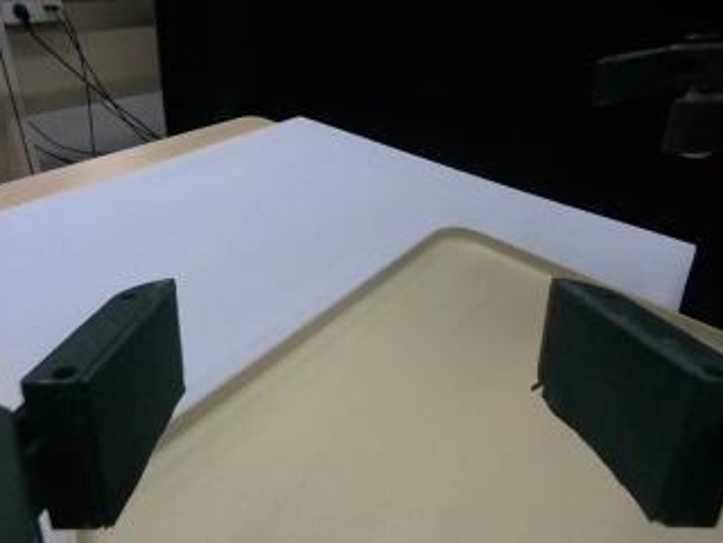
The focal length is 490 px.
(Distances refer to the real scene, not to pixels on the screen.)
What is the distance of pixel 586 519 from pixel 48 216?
0.47m

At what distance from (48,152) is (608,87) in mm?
1639

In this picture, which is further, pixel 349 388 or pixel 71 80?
pixel 71 80

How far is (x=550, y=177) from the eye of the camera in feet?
3.17

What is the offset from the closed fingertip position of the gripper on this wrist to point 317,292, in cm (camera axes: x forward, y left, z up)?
(26.5, 3.5, -0.9)

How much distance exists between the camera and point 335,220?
47.4 cm

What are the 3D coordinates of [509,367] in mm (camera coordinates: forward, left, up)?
(330, -96, -63)

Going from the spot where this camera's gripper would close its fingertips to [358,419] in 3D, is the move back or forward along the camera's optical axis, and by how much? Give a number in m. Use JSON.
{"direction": "forward", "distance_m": 0.166}

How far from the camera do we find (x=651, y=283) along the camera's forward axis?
1.441 ft

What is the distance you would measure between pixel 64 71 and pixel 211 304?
1198mm

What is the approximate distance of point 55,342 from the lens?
302mm

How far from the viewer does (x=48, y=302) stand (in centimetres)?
33.2

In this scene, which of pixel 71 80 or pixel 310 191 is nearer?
pixel 310 191

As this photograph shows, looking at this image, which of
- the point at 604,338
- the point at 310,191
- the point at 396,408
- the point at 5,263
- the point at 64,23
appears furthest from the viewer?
the point at 64,23

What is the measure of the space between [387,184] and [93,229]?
30.4 cm

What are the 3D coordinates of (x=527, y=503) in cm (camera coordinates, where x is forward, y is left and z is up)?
(25.3, -8.3, -11.7)

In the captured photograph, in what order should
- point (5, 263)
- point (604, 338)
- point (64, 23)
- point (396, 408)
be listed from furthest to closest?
point (64, 23) > point (5, 263) > point (396, 408) > point (604, 338)

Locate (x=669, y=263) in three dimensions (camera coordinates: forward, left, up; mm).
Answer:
(469, -281, 7)

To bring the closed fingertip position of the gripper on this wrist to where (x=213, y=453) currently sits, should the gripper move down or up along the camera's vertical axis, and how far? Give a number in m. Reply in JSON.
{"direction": "down", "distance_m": 0.087}

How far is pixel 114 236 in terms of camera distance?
40.9 cm

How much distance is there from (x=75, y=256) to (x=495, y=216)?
0.40 metres

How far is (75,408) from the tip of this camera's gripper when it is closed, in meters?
0.07

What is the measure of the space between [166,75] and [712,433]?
1585mm

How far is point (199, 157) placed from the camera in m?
0.57

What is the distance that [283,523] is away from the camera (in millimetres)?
225

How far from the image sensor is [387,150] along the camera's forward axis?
25.27 inches

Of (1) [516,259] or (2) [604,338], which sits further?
(1) [516,259]
